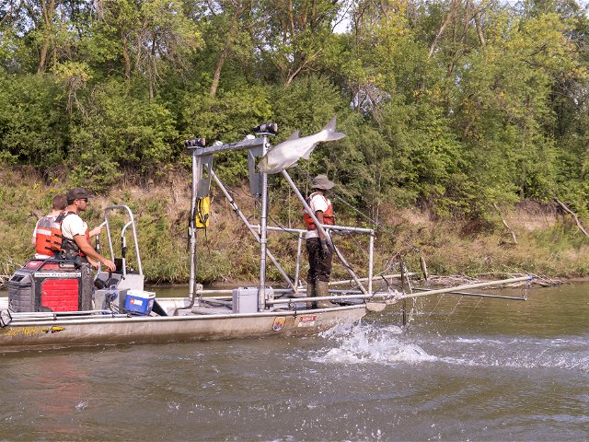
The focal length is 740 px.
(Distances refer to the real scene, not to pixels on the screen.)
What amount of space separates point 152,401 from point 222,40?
18577 mm

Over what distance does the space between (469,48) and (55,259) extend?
80.6ft

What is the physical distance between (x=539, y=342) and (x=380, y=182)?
13.2m

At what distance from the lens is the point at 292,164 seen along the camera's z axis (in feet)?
34.0

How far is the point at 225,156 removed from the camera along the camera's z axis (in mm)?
24174

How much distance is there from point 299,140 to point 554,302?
9593 millimetres

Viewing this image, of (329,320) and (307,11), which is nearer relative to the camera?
(329,320)

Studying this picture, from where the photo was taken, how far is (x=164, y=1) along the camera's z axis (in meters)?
21.1

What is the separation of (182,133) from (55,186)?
173 inches

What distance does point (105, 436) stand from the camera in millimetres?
6087

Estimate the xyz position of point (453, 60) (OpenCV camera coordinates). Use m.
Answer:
(5.90, -5.99, 28.08)

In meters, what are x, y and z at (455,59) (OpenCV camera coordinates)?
(5.97, -6.02, 28.07)

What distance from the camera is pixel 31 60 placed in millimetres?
24003

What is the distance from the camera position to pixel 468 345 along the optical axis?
1085 centimetres

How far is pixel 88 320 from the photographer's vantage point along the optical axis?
919 cm

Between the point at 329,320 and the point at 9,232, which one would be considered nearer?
the point at 329,320

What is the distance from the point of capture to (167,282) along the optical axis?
1895 cm

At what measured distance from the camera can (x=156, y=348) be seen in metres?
9.75

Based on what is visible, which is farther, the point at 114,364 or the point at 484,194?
the point at 484,194

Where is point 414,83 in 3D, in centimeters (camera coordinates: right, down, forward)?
(431, -495, 2700)

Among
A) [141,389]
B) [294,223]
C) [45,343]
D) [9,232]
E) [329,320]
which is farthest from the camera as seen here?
[294,223]

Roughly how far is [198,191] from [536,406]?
18.5ft

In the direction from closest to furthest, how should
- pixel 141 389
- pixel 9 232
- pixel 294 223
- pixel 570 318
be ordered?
pixel 141 389 → pixel 570 318 → pixel 9 232 → pixel 294 223
